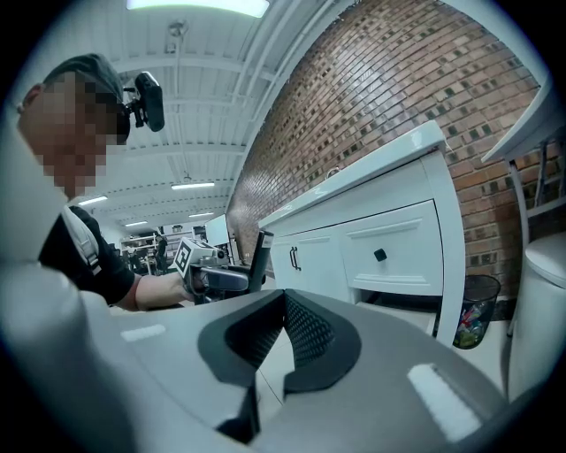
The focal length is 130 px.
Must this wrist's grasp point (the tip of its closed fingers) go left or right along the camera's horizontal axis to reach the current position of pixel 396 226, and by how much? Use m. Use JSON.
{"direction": "right", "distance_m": 0.281}

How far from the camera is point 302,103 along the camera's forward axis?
3.500 feet

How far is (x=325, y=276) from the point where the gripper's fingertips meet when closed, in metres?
0.47

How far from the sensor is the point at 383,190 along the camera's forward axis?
11.43 inches

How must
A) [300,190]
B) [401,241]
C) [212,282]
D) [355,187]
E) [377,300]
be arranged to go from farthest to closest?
[300,190] → [377,300] → [355,187] → [401,241] → [212,282]

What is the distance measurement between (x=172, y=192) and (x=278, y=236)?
4.39 metres

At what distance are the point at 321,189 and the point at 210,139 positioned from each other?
9.803 ft

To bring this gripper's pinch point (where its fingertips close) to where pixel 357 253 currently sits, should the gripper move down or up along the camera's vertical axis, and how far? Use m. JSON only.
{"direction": "down", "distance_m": 0.035}

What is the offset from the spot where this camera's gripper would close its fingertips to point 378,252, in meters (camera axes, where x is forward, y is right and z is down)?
(0.200, 0.258, 0.020)

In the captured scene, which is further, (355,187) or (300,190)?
(300,190)

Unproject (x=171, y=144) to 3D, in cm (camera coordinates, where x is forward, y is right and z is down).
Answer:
(205.1, -236.8, -168.8)

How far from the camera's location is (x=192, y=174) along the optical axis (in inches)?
125.53

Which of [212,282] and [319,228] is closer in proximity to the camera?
[212,282]

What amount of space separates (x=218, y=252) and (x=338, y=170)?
3.032 ft

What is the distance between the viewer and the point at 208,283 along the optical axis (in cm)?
20.7

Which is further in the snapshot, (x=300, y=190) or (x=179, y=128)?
(x=179, y=128)

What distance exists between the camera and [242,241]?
3.79 m

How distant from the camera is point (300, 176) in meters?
1.30

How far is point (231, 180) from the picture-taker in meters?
3.86

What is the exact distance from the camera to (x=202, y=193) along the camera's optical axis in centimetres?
379.8

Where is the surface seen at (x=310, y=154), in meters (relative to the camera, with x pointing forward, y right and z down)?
(1.116, 0.242, -0.640)

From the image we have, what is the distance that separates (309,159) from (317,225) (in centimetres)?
87.3

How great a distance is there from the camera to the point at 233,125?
2085mm

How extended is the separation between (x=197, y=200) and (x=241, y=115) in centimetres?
307.3

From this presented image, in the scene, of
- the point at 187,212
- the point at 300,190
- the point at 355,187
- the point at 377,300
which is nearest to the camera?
the point at 355,187

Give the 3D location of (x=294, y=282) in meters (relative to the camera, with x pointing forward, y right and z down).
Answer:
(0.729, 0.062, 0.331)

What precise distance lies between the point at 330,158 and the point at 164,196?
4768 mm
